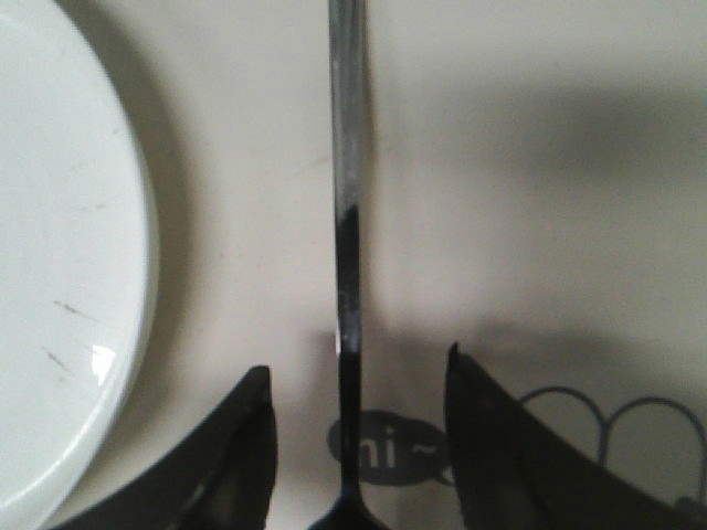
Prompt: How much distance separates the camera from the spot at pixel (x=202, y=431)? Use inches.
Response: 3.4 in

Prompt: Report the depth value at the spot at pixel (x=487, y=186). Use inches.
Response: 5.4 in

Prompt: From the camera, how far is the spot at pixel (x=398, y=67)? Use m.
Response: 0.143 m

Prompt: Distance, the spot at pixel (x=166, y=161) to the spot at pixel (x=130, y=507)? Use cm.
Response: 10.5 cm

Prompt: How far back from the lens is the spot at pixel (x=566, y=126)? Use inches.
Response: 5.3 in

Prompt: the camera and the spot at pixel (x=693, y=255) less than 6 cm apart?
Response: no

